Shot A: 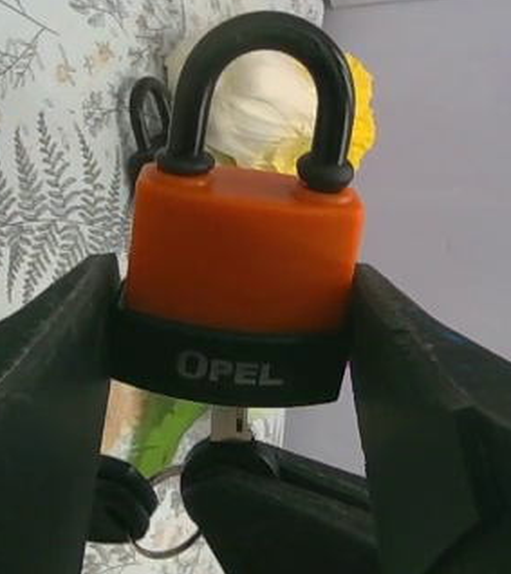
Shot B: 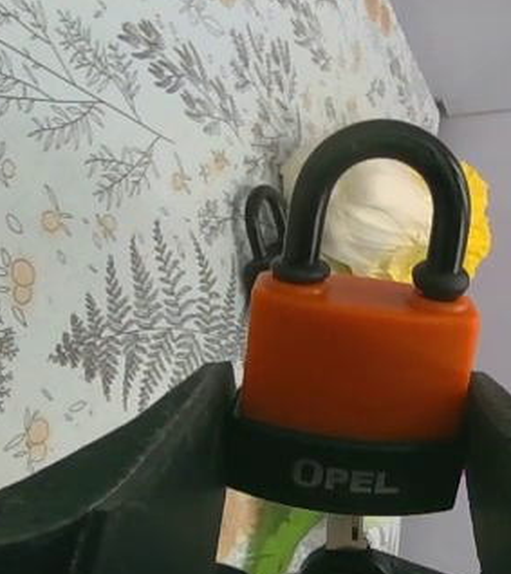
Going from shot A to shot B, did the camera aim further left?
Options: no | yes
yes
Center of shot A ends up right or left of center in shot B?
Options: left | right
right
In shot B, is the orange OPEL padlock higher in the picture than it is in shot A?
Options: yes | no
no
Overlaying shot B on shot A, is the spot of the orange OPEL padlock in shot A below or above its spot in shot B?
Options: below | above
above
